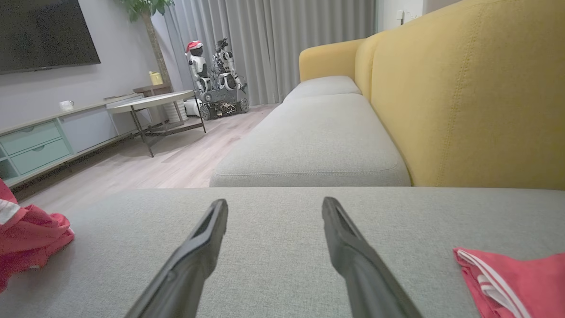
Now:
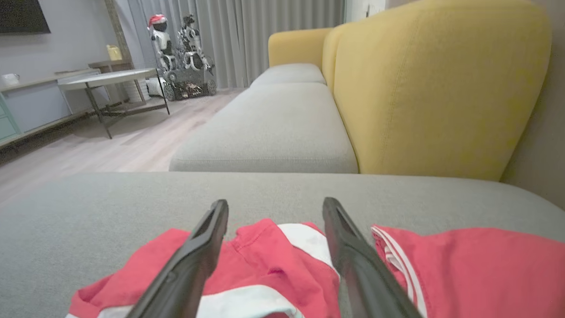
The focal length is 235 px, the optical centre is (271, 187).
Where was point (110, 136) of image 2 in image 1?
[152, 155]
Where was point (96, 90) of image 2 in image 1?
[140, 112]
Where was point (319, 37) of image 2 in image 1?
[351, 48]
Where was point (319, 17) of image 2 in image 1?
[349, 30]
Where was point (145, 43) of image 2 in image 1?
[183, 67]
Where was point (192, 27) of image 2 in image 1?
[226, 50]
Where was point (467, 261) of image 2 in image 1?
out of view
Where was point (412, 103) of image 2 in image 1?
[478, 105]
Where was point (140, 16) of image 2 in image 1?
[178, 43]
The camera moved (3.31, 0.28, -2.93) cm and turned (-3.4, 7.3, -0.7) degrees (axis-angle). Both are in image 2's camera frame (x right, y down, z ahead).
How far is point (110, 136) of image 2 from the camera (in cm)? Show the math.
In image 1: (152, 155)
Lens distortion: small
Without the rotation = (152, 155) rotated by (3.4, -7.3, 0.7) degrees = (111, 136)
Parallax in x = 111 - 110 = 1 px, too small to triangulate
Depth ≈ 195.1 cm
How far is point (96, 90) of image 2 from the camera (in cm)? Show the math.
In image 1: (140, 112)
Lens distortion: small
Without the rotation = (140, 112) rotated by (3.4, -7.3, 0.7) degrees = (95, 87)
Parallax in y = 87 - 90 = -3 px, too small to triangulate
Depth ≈ 248.6 cm
